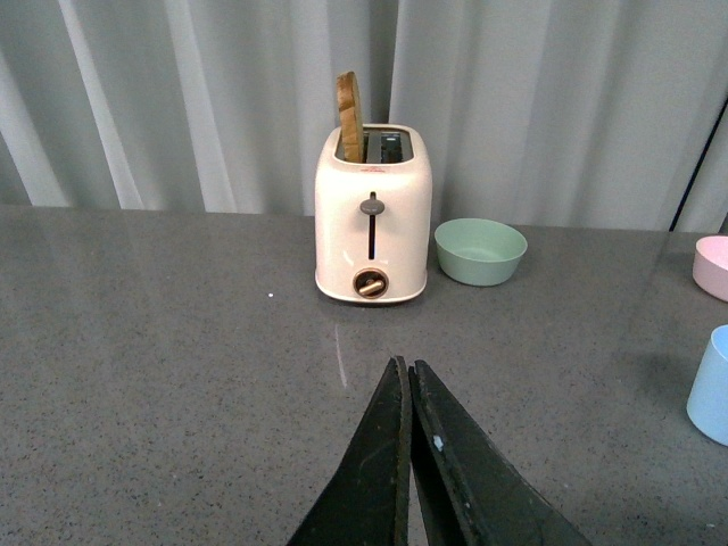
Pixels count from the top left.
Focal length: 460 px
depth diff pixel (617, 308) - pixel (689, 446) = 6.6 in
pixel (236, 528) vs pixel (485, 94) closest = pixel (236, 528)
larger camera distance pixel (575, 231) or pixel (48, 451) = pixel (575, 231)
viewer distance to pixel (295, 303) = 21.6 in
